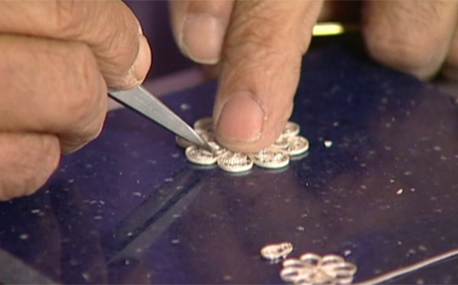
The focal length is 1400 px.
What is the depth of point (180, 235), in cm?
27.9
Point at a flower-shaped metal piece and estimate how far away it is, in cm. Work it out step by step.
Pixel: (240, 159)
Edge pixels: (178, 145), (306, 150)
Apparent span = √((306 - 178)² + (150 - 145)²) = 128 px
True span ≈ 2.9 cm
Depth = focal length × true span / apparent span = 1400 × 2.9 / 128 = 31.7 cm
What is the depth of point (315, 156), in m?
0.312
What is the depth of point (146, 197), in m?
0.295
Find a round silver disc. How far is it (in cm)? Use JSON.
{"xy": [271, 158], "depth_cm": 30.9}
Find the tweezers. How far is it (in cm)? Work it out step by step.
Pixel: (157, 112)
Edge pixels: (109, 89), (211, 148)
Apparent span = √((211 - 109)² + (148 - 89)²) = 118 px
True span ≈ 2.6 cm
Depth = focal length × true span / apparent span = 1400 × 2.6 / 118 = 30.8 cm
